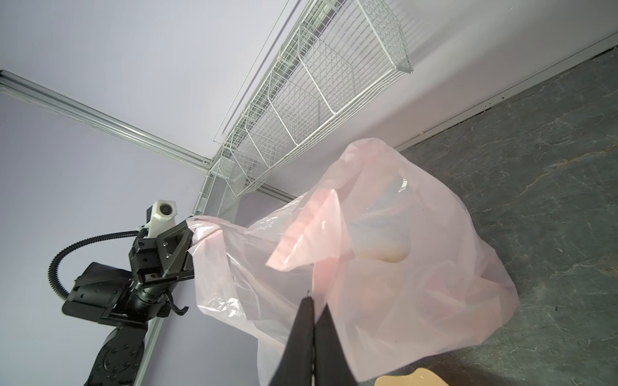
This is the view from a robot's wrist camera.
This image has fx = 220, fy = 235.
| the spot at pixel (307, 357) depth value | 63mm |
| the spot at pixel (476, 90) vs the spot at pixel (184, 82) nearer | the spot at pixel (476, 90) |
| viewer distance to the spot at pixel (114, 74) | 525mm |
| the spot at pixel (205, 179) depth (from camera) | 782mm |
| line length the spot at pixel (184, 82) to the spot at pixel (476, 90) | 640mm |
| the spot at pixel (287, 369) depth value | 59mm |
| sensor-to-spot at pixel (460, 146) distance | 462mm |
